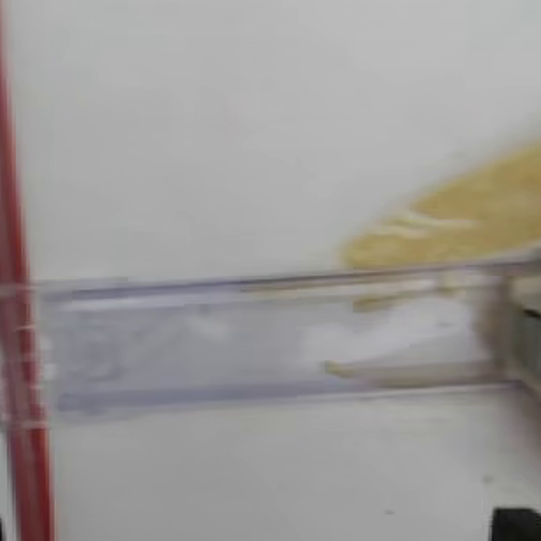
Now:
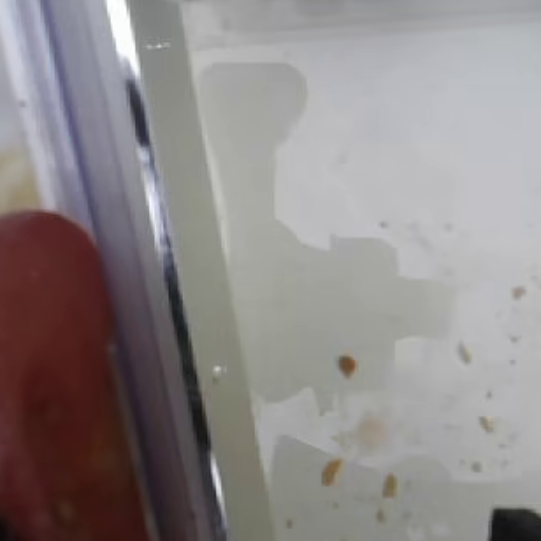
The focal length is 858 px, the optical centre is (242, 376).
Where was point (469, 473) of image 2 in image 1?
out of view
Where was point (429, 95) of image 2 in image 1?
out of view
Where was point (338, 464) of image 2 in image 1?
out of view
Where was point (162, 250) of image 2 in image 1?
out of view
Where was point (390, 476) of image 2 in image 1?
out of view
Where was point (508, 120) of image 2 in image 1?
out of view
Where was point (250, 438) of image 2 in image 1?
out of view
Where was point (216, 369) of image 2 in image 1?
out of view
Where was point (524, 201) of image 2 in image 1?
out of view
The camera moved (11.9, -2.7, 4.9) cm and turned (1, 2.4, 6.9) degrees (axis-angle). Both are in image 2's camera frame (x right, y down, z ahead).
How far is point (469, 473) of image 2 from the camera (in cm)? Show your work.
Same point in image 1: out of view, so can't triangulate
Estimated depth: about 18.3 cm
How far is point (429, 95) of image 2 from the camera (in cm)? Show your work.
Same point in image 1: out of view, so can't triangulate
Estimated depth: about 16.1 cm
